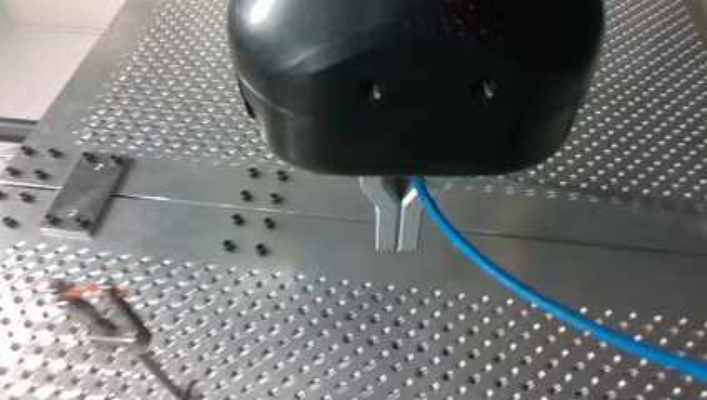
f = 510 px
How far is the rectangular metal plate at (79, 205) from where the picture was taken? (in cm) Approx. 48.5 centimetres
